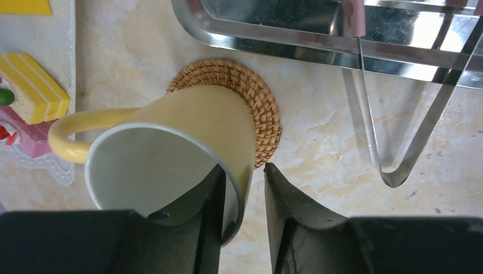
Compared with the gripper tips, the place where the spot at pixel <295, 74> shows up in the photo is higher.
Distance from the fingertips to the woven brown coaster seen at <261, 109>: 6.7 cm.
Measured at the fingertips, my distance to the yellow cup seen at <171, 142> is 6.1 cm.
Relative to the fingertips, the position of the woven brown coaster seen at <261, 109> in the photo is higher.
